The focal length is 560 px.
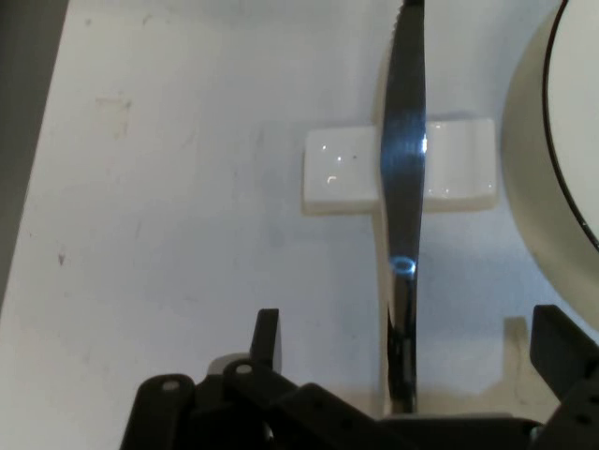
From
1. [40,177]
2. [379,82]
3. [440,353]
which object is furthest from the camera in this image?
[40,177]

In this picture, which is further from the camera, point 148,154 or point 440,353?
point 148,154

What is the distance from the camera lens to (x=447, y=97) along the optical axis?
0.238 metres

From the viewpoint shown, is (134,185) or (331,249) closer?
(331,249)

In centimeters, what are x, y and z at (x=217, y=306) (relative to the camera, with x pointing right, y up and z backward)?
(-3.5, -3.5, -24.2)

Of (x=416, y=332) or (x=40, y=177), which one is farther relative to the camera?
(x=40, y=177)

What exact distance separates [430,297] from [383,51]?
10.9cm

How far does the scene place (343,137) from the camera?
0.754ft

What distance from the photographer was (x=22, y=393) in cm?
25.4

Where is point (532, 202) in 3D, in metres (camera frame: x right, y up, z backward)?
(0.090, 0.009, -0.222)

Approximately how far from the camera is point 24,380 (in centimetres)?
25.6

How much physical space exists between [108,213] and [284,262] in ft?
0.288

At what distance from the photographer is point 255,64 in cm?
26.1

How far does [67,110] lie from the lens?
28.0 cm

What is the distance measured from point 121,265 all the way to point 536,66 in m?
0.196

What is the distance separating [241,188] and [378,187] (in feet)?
0.207

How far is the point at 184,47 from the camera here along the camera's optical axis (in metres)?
0.272

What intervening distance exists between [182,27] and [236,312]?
5.49 inches

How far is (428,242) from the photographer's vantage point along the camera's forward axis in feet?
0.748

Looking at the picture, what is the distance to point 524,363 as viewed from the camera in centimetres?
21.1

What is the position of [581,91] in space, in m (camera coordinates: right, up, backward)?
(0.100, 0.047, -0.203)

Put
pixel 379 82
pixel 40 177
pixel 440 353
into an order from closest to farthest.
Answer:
pixel 440 353 → pixel 379 82 → pixel 40 177
